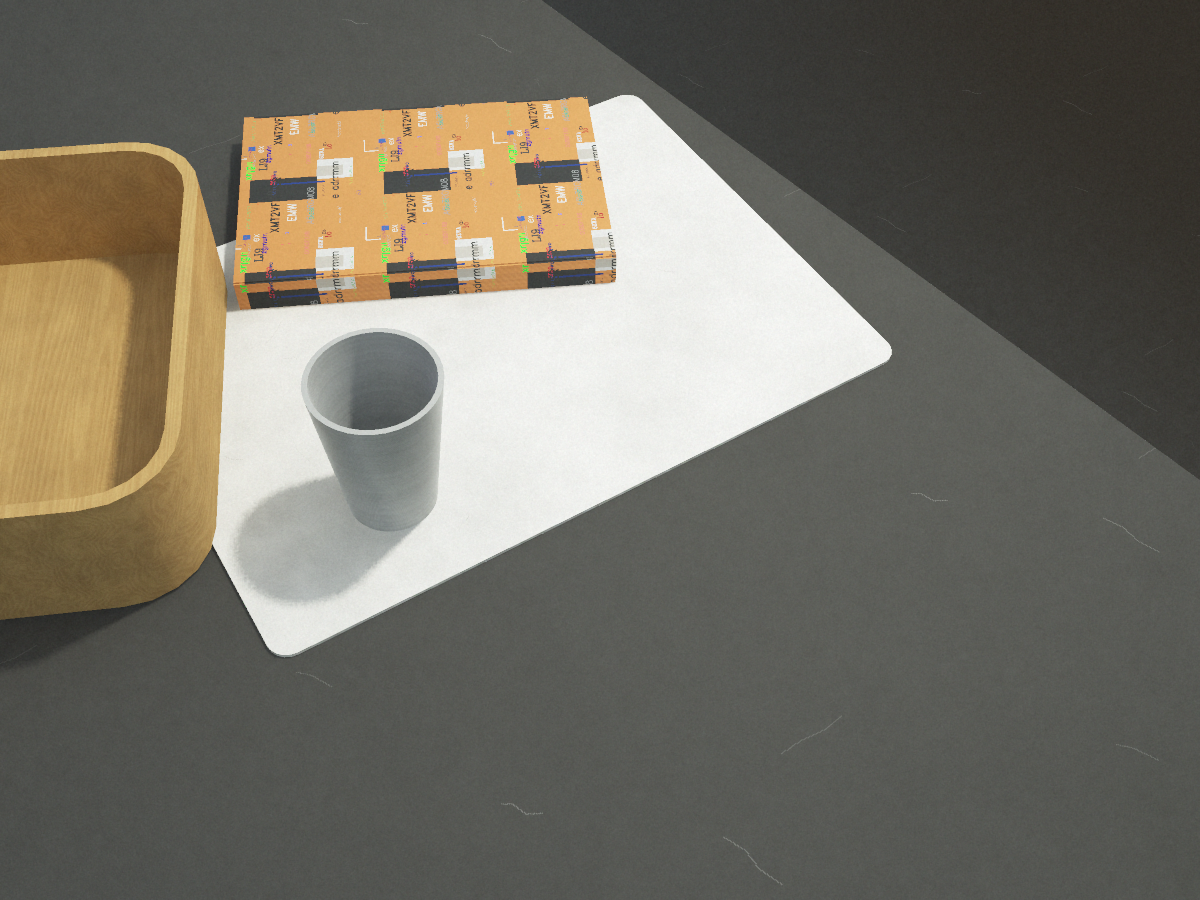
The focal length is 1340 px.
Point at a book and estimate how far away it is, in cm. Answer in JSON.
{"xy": [420, 203], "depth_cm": 83.7}
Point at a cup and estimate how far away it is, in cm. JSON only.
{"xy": [375, 398], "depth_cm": 70.2}
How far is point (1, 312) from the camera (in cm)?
79.9
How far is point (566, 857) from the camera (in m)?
0.604
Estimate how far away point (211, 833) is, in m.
0.608
